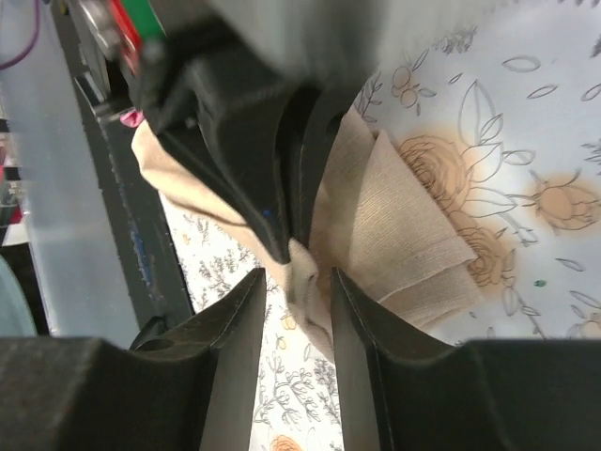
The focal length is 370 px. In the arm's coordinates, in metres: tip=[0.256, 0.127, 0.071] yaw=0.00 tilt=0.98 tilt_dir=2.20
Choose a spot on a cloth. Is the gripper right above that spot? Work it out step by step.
Cloth: at (378, 227)
Spot straight below the gripper: (310, 273)
Offset right in the picture ≈ 0.012 m
Offset up in the picture ≈ 0.017 m
Picture right, in the arm's axes = (cos(yaw), sin(yaw)) = (cos(0.00), sin(0.00)) = (1.000, 0.000)
Picture up, in the arm's axes = (-sin(yaw), cos(yaw)) = (0.000, 1.000)
Move = offset right * picture right + offset up * picture up = 0.012 * (1.000, 0.000) + 0.017 * (0.000, 1.000) = (0.012, 0.017) m
Target = tip + move = (0.256, 0.127) + (0.012, 0.017) = (0.268, 0.144) m
Distance to move = sqrt(0.012^2 + 0.017^2) = 0.021 m
Lined up (within 0.02 m)? 0.021 >= 0.02, so no
